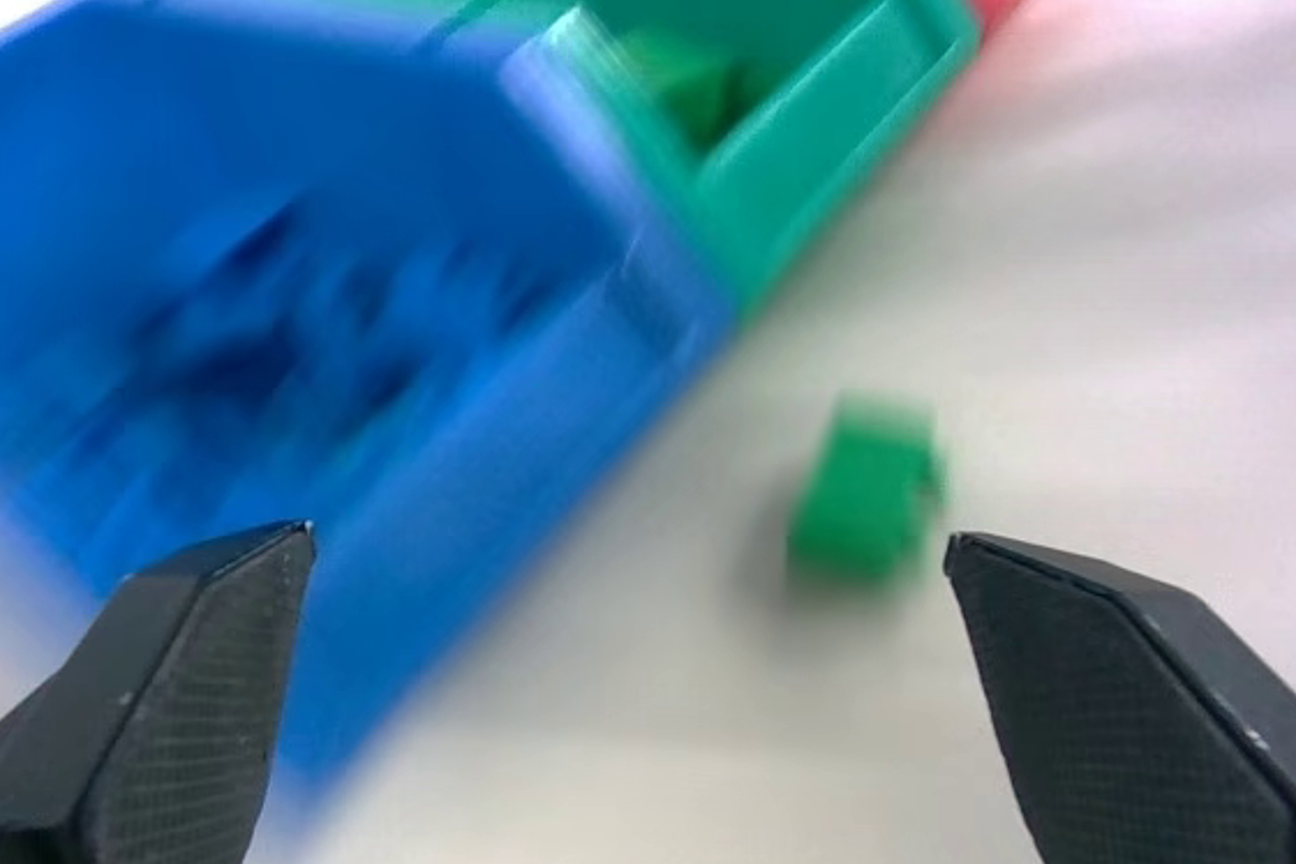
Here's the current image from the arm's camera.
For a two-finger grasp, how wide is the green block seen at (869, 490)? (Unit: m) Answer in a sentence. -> The green block seen at (869, 490) measures 0.024 m across.
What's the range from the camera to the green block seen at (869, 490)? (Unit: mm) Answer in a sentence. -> The green block seen at (869, 490) appears at a camera distance of 168 mm.
